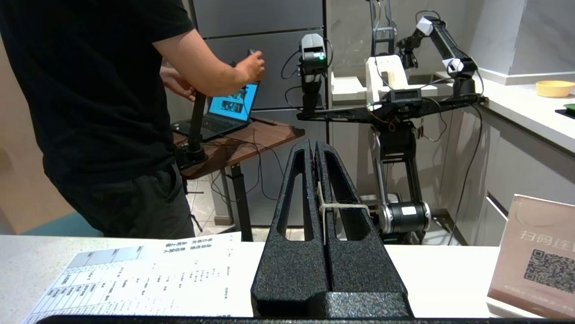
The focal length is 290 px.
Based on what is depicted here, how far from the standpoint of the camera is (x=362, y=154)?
1750 mm

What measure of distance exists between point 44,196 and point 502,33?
8.997 ft

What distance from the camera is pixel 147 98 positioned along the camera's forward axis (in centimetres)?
68.6

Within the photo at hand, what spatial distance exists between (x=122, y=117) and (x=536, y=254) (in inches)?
29.86

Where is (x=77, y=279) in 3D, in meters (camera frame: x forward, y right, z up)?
(0.470, -0.344, -0.182)

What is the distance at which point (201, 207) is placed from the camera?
80.14 inches

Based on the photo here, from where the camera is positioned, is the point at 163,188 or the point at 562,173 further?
the point at 562,173

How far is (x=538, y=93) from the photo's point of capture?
3.917 feet

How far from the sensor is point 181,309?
401 millimetres

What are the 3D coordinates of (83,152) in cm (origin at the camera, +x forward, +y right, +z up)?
(64.4, -45.7, 3.1)

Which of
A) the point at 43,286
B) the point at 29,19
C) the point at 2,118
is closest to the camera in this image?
the point at 43,286

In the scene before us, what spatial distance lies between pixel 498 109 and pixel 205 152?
3.757ft

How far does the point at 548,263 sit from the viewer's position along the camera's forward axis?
0.316 meters

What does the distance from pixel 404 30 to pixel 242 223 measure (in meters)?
1.511

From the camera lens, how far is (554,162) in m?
0.906

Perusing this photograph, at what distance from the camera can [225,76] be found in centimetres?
73.0

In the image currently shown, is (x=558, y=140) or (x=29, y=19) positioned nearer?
(x=29, y=19)

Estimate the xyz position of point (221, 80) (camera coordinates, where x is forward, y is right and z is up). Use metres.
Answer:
(0.729, -0.168, 0.214)

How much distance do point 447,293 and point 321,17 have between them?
4.450 ft

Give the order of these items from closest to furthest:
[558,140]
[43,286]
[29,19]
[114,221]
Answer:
[43,286]
[29,19]
[114,221]
[558,140]

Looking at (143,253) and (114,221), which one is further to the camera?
(114,221)

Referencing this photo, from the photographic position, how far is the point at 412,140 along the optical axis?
1.250 m

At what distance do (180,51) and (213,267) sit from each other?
461 mm
